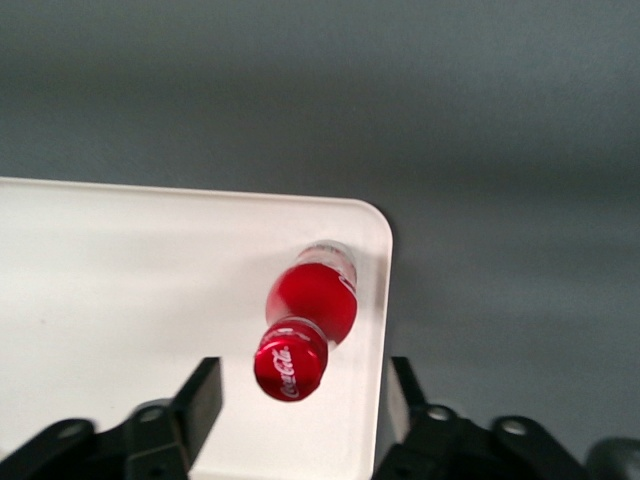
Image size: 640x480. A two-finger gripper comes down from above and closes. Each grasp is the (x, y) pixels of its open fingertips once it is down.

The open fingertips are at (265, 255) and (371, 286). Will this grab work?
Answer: No

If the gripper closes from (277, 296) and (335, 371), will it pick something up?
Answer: Yes

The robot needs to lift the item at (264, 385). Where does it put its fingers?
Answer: [[245, 327], [347, 358]]

